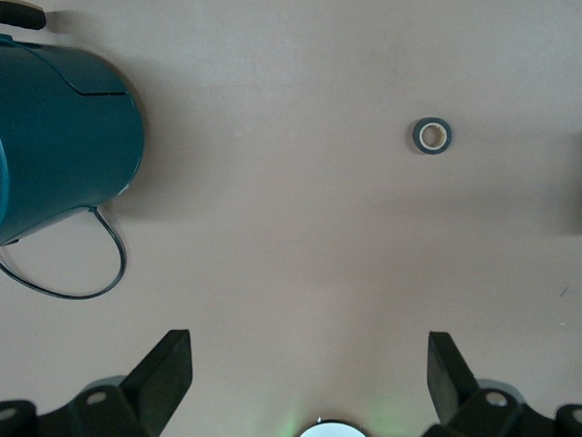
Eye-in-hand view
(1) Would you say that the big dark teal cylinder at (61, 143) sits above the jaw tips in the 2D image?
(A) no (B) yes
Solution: (B)
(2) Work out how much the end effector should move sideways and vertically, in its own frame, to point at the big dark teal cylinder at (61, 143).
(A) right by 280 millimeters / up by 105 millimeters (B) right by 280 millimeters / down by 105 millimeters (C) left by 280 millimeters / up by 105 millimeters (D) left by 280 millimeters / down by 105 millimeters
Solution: (C)
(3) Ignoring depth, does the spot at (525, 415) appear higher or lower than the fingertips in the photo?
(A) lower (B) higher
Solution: (A)
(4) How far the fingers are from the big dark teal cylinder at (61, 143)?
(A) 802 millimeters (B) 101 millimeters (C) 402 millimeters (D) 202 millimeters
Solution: (C)
